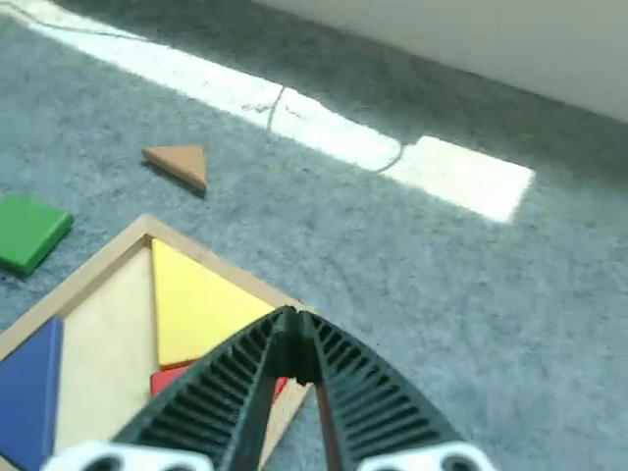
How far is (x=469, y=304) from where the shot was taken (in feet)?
0.79

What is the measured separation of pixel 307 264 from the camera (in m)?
0.24

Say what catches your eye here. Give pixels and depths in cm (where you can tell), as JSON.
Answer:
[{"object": "red triangle", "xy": [172, 378]}, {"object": "thin cable", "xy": [275, 104]}, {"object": "yellow triangle", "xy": [195, 298], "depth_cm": 20.6}]

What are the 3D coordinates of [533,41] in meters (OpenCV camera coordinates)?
(0.167, -0.156, 0.357)

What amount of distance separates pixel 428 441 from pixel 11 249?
0.21m

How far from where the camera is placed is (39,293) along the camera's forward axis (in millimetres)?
206

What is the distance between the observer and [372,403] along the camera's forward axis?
89 mm

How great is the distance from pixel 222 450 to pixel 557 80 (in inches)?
15.82

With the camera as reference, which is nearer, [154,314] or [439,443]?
[439,443]

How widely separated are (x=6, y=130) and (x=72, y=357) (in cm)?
15.6

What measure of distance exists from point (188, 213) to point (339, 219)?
86 mm

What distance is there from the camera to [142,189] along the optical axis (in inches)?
9.91

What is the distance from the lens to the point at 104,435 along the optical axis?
174 millimetres

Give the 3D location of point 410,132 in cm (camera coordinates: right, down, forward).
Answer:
(6.3, -7.5, 32.5)

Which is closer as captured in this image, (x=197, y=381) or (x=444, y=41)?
(x=197, y=381)

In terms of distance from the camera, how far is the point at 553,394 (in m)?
0.22

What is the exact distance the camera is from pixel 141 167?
0.26 metres

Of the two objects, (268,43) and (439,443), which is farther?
(268,43)
